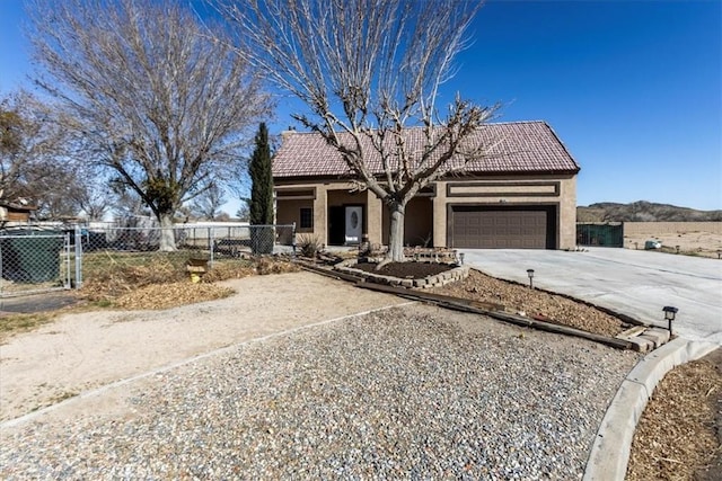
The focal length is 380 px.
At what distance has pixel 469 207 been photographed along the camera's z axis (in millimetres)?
18984

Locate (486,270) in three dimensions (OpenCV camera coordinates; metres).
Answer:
(3.49, 0.85, 10.65)

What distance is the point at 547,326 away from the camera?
5109 mm

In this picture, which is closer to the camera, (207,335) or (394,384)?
(394,384)

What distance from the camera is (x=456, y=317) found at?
5.77m

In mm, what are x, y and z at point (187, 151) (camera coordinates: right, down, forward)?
(-7795, -4012, 17266)

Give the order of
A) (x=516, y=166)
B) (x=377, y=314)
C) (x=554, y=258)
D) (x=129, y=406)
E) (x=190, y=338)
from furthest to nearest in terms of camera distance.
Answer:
(x=516, y=166) > (x=554, y=258) > (x=377, y=314) > (x=190, y=338) > (x=129, y=406)

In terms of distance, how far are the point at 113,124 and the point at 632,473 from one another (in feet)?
62.8

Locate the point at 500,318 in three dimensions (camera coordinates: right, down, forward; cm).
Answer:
(202, 113, 555)

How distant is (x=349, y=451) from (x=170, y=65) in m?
18.0

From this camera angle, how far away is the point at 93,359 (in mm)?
4117

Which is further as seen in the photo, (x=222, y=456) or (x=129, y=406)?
(x=129, y=406)

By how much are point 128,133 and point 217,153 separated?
367 cm

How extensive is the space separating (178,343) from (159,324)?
109 centimetres

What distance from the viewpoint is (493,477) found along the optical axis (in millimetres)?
2258

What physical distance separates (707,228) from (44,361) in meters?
53.7

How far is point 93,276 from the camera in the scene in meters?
9.05

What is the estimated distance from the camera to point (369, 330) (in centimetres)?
509

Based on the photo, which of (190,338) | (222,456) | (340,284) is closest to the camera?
(222,456)

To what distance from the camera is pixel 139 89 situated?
1572 centimetres

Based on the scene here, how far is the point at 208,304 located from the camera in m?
6.86

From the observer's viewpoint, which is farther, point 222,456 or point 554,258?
point 554,258

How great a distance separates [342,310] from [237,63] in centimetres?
1350
